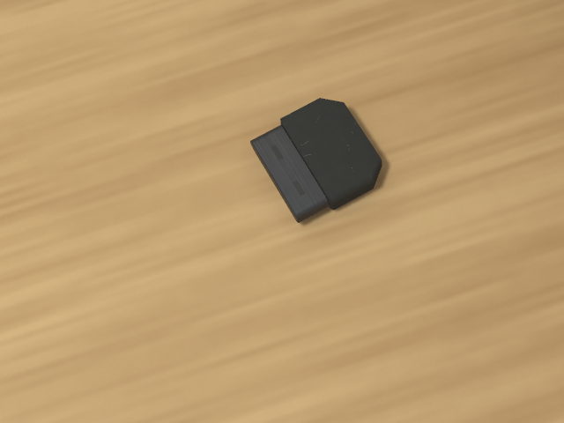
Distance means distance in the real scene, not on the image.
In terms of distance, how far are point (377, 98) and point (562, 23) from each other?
0.069 metres

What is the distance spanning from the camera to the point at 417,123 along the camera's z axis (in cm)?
29.5

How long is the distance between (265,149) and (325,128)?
0.80 inches

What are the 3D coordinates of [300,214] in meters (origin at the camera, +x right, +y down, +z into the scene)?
(0.006, 0.001, 0.279)

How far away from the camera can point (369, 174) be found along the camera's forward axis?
279 millimetres

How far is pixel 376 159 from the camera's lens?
0.282m

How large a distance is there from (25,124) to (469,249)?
15.5 cm

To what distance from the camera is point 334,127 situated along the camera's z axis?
11.28 inches

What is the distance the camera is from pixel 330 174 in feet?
0.920

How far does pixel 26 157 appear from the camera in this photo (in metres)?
0.302

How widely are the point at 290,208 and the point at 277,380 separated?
5.3cm

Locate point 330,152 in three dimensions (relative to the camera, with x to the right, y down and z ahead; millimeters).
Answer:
(16, -19, 283)

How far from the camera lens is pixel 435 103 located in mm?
297

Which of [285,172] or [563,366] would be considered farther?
[285,172]

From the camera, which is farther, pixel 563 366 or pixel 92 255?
pixel 92 255

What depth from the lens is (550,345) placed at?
0.868 feet

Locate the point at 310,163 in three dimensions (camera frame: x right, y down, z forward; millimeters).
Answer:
(9, -15, 282)

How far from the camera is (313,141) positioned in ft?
0.936

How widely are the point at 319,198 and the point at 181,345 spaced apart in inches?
2.46

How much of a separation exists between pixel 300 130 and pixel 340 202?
0.088 feet
